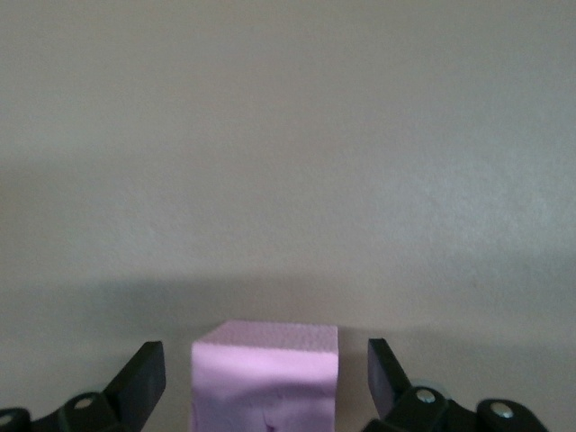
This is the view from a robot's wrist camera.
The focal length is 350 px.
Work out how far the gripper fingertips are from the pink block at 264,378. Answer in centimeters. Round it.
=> 3 centimeters
